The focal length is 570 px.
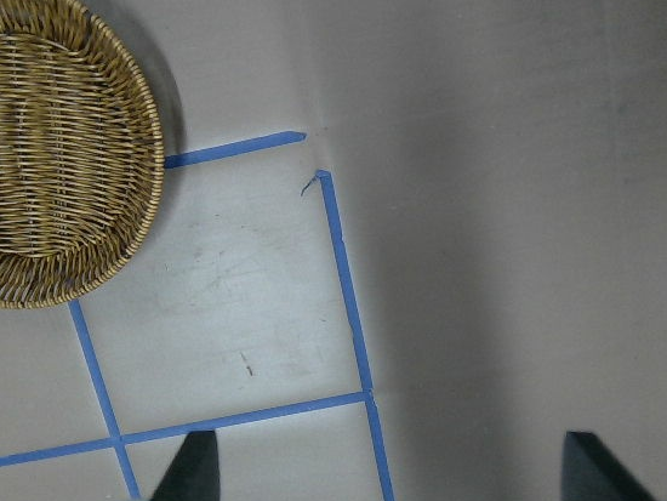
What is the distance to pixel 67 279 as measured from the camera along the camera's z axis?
460 mm

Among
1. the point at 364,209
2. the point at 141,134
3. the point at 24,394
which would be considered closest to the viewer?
the point at 141,134

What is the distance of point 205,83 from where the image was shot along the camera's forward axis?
44.7cm

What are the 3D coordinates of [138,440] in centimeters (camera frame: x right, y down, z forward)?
(-18.2, 17.8, 52.6)

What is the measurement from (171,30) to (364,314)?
0.907 feet

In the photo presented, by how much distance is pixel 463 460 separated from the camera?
531mm

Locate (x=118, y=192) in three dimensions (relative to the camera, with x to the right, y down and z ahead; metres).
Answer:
(-0.173, -0.047, 0.459)

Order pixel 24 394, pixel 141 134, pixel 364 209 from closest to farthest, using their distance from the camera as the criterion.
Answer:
pixel 141 134, pixel 364 209, pixel 24 394

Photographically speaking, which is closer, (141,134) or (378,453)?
(141,134)

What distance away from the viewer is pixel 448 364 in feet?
1.664

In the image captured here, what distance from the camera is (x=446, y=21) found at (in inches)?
17.13

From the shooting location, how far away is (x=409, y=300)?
1.615ft

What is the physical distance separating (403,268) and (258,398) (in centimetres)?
17.8

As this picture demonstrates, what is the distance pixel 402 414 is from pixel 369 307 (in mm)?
109

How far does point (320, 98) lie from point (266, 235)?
0.395 ft

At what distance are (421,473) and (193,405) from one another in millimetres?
224

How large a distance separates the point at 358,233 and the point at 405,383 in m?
0.146

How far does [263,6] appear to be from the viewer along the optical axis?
1.420ft

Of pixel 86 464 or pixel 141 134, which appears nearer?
pixel 141 134

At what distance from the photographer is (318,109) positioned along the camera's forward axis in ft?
1.483

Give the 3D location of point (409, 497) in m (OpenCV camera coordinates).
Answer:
(0.073, 0.239, 0.540)

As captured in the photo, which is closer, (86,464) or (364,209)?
(364,209)

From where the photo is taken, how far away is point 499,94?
449 millimetres
